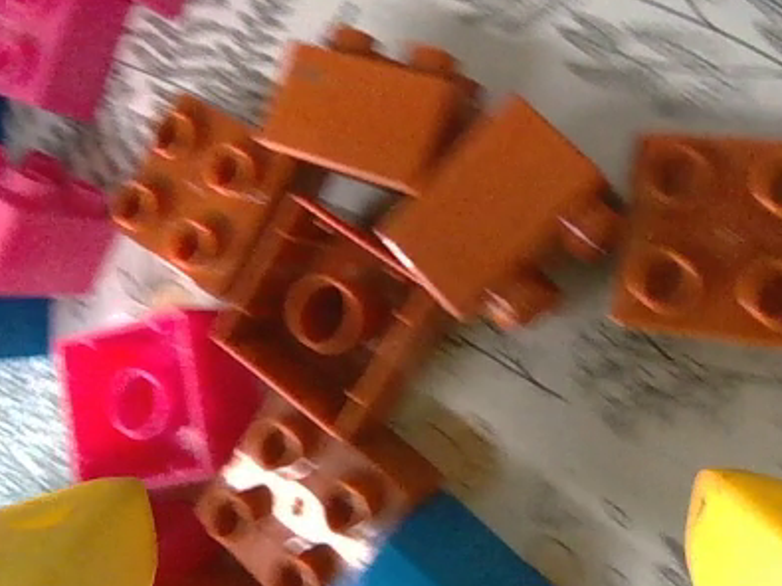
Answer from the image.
Were the wrist camera rolled upside down about its lens axis, would the orange lego seen at (733, 214) show up to the left or right of the orange brick seen at (373, 119)?
Left
Starting at the orange lego seen at (733, 214) in the picture, which horizontal direction leads away from the orange brick seen at (373, 119), left or right?
Right
Ranking the objects by how close they appear to the image's bottom edge, closest first, does the orange brick seen at (373, 119) rank above the orange lego seen at (733, 214)?
No
